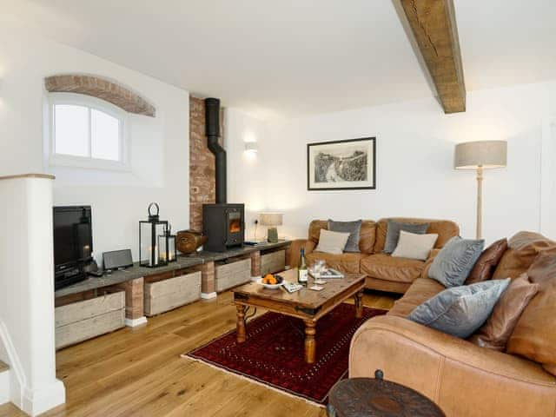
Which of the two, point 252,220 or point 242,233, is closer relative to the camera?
point 242,233

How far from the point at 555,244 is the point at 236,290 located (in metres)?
2.23

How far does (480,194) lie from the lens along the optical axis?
409cm

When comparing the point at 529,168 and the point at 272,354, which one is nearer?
the point at 272,354

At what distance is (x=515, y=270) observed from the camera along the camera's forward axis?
225 centimetres

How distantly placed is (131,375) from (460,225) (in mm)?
4081

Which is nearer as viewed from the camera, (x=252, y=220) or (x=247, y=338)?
(x=247, y=338)

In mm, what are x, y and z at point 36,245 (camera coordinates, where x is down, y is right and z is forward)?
(202, -1323, 1810)

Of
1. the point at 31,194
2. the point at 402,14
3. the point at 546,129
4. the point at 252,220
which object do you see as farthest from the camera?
the point at 252,220

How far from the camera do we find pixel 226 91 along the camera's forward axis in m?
4.21

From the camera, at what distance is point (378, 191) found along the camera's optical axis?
4918 millimetres

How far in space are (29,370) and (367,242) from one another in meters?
3.82

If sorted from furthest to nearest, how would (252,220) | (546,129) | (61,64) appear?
(252,220), (546,129), (61,64)

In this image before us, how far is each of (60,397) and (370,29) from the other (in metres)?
3.32

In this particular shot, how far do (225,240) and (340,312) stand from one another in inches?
65.5

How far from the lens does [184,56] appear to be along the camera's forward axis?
3.21 m

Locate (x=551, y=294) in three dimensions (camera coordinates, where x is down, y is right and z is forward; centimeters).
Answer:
(35, 110, 133)

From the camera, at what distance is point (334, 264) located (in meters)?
4.21

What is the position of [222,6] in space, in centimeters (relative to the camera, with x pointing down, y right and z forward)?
(-145, -40, 238)

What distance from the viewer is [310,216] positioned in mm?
5523

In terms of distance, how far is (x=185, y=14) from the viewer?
2.47m

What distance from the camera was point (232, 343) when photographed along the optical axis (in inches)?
105

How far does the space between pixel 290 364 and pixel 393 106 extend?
154 inches
